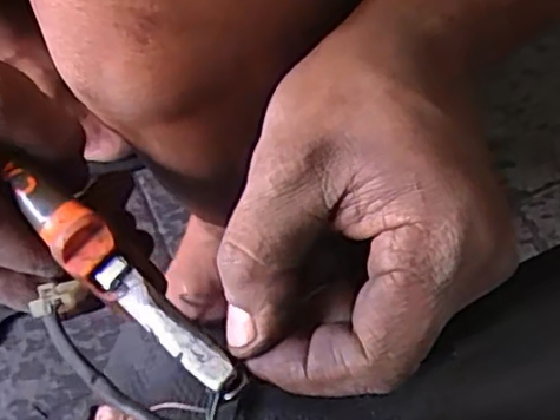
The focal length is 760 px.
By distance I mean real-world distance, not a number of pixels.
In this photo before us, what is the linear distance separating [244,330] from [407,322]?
4.9 centimetres

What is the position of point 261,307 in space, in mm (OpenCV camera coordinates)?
(-5, 27, 213)

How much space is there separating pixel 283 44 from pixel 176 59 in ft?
0.128

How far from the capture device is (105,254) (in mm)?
252

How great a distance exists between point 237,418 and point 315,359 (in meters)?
0.040

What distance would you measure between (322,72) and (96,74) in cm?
7.5

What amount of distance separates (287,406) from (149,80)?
0.364 ft

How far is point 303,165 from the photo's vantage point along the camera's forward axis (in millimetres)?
212

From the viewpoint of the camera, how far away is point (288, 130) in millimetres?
220

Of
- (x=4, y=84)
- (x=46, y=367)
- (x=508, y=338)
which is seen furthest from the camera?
(x=46, y=367)

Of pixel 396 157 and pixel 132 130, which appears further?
pixel 132 130

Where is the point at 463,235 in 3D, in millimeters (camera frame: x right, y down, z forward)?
(48, 7, 198)

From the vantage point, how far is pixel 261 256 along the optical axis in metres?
0.210

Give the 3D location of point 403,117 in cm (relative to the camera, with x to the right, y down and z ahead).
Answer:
(3.4, -2.6, 21.0)

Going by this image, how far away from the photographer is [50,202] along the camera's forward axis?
27.2 cm

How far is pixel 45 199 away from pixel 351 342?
0.428 ft

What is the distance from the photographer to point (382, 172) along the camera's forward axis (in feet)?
0.674

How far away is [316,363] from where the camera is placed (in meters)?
0.208

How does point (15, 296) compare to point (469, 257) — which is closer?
point (469, 257)

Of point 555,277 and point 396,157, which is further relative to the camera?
point 555,277

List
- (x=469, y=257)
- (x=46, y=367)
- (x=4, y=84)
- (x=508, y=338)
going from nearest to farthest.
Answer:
1. (x=469, y=257)
2. (x=508, y=338)
3. (x=4, y=84)
4. (x=46, y=367)

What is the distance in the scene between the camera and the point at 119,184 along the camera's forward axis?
306mm

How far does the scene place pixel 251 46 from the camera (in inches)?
9.62
